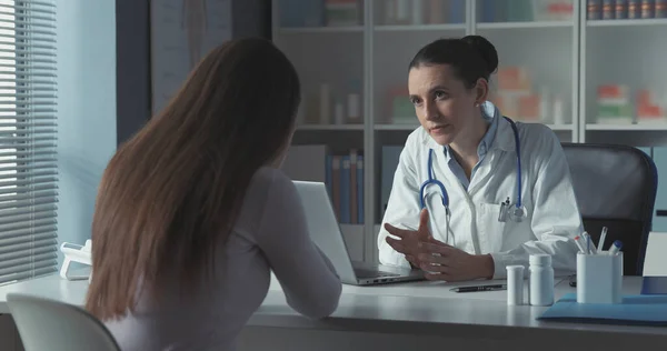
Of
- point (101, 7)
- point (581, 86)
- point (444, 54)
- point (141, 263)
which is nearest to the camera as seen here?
point (141, 263)

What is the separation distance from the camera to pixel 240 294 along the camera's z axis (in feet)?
5.29

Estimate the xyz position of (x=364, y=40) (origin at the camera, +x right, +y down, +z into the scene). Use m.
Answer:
(0.14, -0.62, 4.46)

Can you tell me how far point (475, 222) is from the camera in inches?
105

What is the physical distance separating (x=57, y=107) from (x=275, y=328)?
1.63 metres

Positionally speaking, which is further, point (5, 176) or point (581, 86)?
point (581, 86)

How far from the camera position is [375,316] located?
183 cm

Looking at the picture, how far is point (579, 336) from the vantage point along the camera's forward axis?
1.70 metres

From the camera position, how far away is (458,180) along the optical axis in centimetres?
270

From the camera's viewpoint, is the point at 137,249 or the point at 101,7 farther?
the point at 101,7

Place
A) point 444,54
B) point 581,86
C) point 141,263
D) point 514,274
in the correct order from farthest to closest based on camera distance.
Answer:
point 581,86 → point 444,54 → point 514,274 → point 141,263

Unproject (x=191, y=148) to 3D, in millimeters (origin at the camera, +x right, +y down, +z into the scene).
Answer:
(-222, -43, 1531)

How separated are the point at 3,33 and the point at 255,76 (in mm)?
1773

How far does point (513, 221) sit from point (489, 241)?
83 mm

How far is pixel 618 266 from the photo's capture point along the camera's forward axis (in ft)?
6.25

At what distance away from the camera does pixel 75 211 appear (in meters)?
3.34

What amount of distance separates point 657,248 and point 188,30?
2.13 metres

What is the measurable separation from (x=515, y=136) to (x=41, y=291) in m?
1.30

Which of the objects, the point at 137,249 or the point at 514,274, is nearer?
the point at 137,249

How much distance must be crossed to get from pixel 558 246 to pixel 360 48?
2.31 meters

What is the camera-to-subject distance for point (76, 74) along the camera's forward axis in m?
3.32

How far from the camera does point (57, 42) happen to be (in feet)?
10.9

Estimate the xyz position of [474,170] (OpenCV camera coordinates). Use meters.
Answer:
(0.38, -0.01, 2.68)
